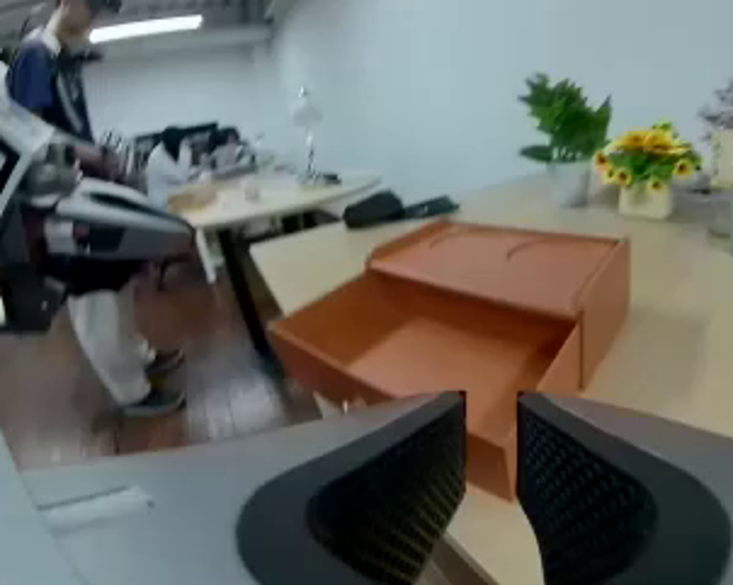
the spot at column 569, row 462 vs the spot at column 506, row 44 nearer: the spot at column 569, row 462
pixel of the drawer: column 379, row 328
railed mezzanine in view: NO
